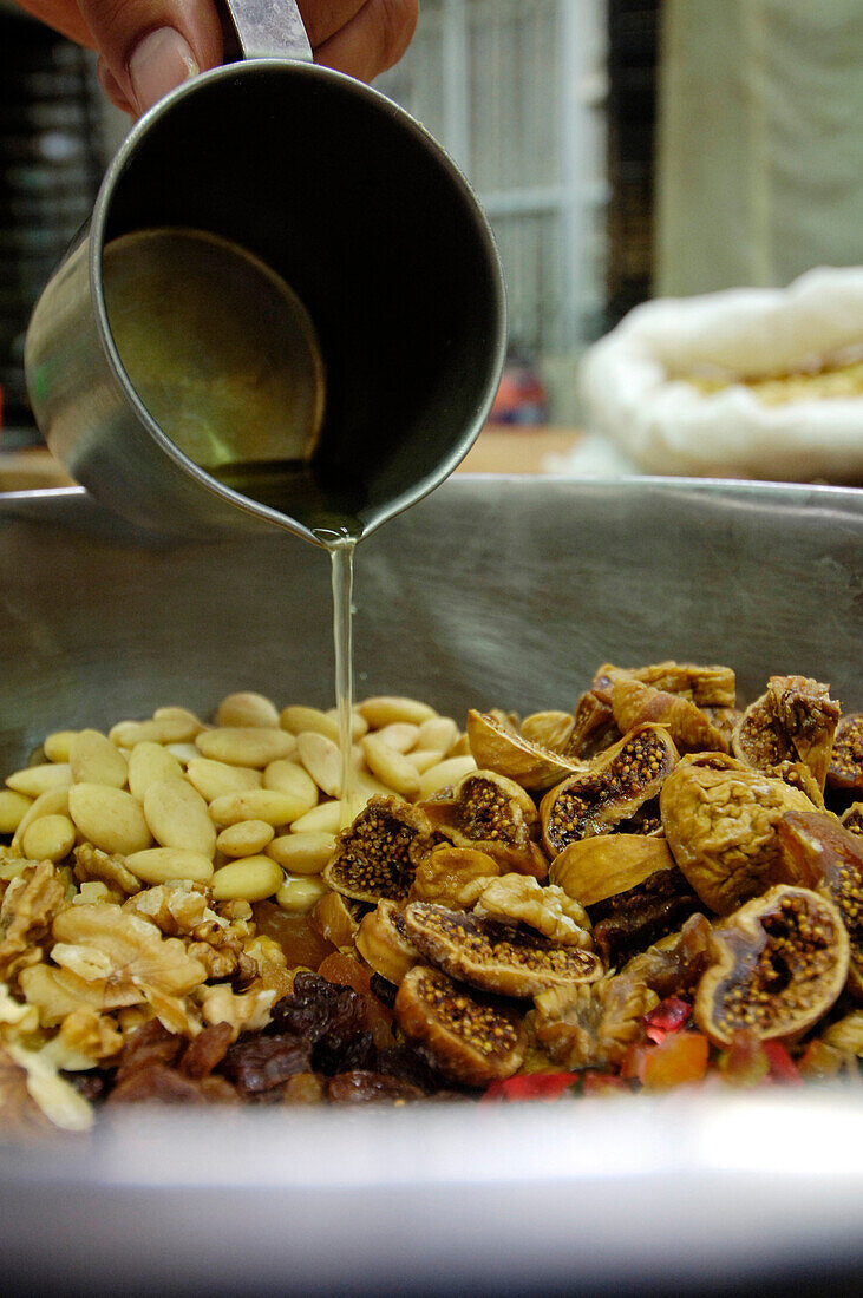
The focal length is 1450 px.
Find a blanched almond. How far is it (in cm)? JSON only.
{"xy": [257, 807], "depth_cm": 36.6}
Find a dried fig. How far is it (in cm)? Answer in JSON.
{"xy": [496, 951], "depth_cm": 29.4}
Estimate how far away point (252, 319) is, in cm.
41.0
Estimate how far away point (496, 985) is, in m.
0.286
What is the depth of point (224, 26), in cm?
34.3
